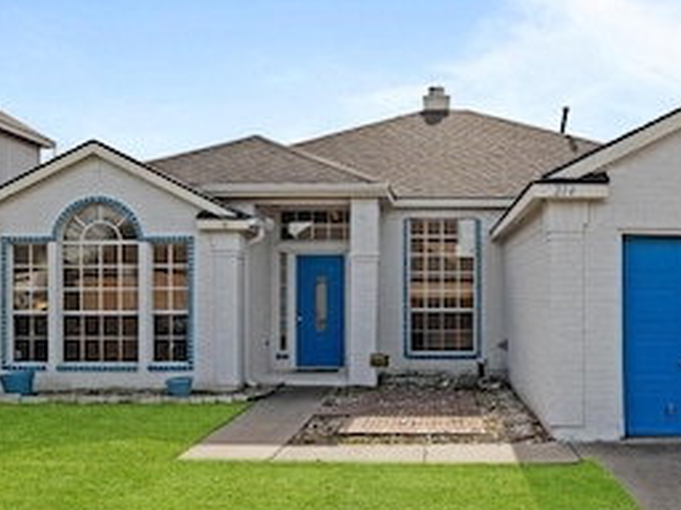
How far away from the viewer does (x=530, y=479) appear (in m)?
8.16

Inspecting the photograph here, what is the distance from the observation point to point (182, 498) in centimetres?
776

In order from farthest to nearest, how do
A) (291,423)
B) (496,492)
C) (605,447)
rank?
(291,423) > (605,447) > (496,492)

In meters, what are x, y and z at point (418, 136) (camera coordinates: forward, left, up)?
(20.11, -1.79, 2.64)

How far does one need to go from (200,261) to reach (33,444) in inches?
186

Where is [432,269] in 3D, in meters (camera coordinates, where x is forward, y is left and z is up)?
(17.24, -1.79, -0.28)

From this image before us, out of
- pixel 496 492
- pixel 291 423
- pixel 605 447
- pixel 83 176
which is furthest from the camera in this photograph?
pixel 83 176

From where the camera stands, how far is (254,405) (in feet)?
44.6

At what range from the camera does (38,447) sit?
10330mm

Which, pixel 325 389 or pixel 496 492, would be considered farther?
pixel 325 389

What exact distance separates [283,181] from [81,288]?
3.71 meters

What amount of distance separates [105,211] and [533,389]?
287 inches

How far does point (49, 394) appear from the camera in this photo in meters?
14.7

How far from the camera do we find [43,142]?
26180 millimetres

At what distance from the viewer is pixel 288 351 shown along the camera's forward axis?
56.8 ft

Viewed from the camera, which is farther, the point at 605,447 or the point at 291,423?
the point at 291,423

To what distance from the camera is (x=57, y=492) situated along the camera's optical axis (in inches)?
319

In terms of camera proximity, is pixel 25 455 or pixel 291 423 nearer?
pixel 25 455

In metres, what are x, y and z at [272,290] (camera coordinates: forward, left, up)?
(17.07, 1.21, -0.67)

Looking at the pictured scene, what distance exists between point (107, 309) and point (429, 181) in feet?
21.3

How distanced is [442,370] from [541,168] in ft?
15.4

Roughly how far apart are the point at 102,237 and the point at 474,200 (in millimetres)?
6635

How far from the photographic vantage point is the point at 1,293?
49.3ft
